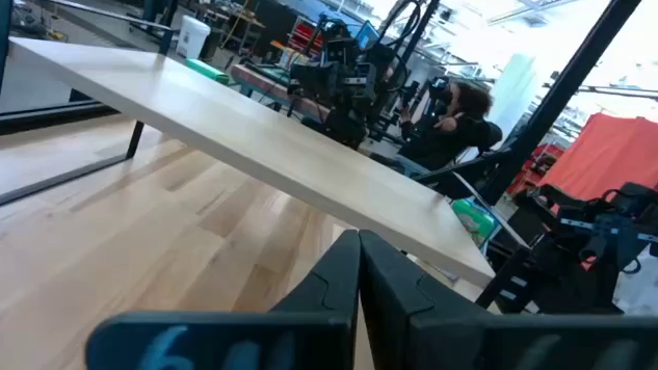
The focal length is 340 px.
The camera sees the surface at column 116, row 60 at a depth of 31 cm.
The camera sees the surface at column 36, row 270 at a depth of 26 cm.
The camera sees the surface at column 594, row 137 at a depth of 327 cm.
